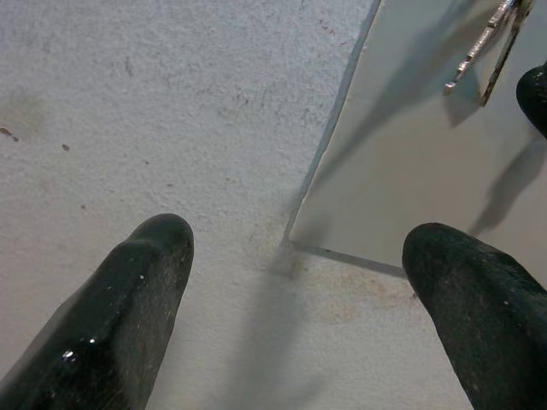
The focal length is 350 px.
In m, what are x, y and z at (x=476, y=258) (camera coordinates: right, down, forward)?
(0.044, 0.012, 0.075)

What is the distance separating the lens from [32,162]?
0.582 feet

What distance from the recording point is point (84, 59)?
154mm

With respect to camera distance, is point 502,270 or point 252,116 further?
point 252,116

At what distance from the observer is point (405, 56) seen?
0.504 feet

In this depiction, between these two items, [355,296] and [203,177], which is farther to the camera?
[355,296]

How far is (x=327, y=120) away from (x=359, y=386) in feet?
0.68

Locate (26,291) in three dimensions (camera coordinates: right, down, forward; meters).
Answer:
(-0.158, 0.055, 0.217)

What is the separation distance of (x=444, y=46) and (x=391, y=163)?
2.24 inches

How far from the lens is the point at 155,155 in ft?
0.58

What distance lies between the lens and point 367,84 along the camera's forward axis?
0.524 feet

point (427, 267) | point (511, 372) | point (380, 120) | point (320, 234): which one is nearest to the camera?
point (511, 372)

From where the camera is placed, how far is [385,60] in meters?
0.15

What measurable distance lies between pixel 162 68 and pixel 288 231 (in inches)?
4.14

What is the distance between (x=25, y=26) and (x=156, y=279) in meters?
0.15

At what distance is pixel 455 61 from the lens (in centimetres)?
15.3

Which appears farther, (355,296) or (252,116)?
(355,296)

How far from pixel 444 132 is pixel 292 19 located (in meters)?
0.09

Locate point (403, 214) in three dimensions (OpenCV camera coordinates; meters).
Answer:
(0.070, 0.005, 0.191)

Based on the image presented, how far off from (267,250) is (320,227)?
3.4 centimetres

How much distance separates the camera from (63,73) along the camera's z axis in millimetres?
157

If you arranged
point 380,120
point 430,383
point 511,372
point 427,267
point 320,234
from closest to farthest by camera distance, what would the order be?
point 511,372 < point 427,267 < point 380,120 < point 320,234 < point 430,383

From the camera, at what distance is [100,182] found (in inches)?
7.18
